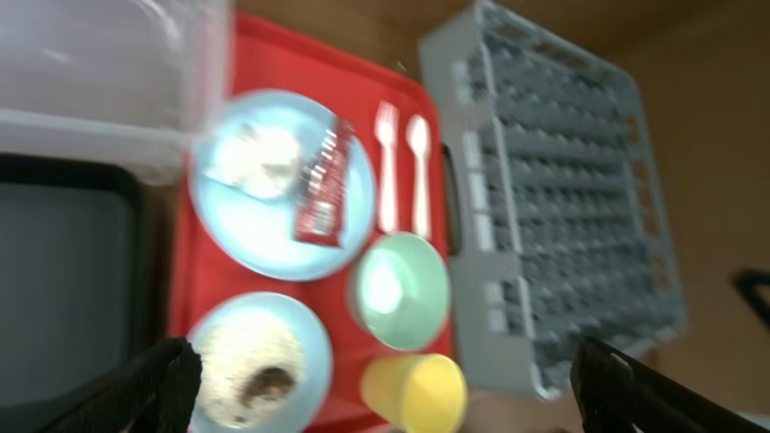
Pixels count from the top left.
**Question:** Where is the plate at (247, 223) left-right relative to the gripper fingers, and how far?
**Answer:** 0.127m to the left

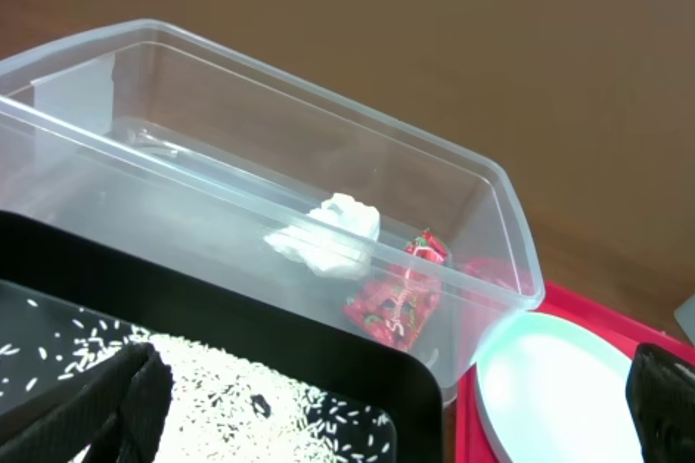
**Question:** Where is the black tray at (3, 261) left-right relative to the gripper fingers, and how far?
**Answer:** 0.212m to the left

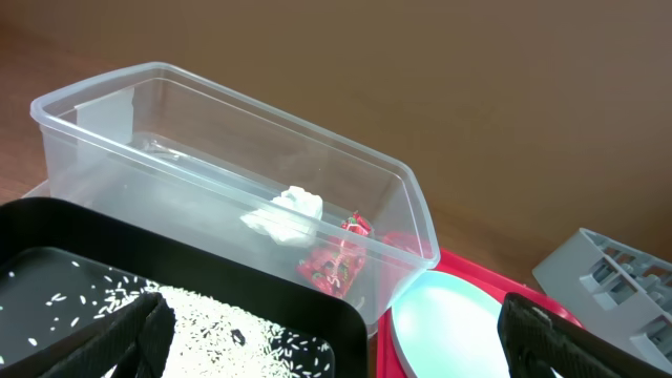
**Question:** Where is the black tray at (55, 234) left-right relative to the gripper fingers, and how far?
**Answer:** 0.212m to the left

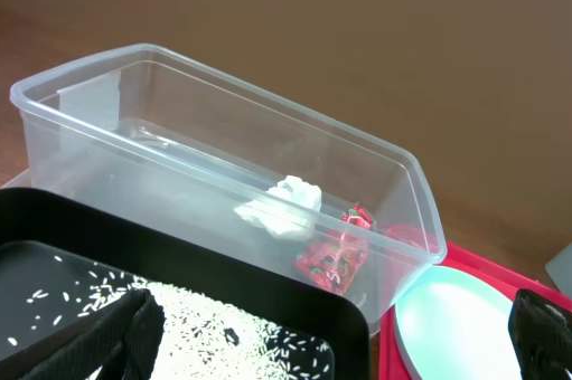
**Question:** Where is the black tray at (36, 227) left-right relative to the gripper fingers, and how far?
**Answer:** 0.212m to the left

